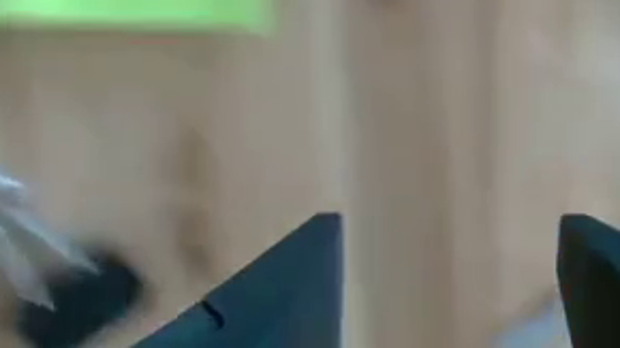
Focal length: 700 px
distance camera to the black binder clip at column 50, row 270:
20.7 cm
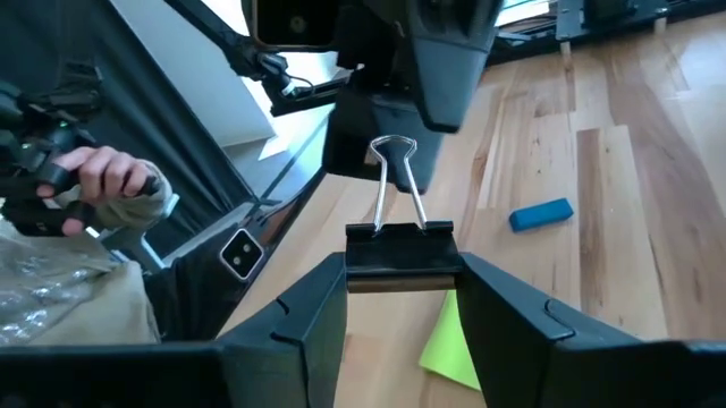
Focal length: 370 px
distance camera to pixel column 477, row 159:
40.7 cm
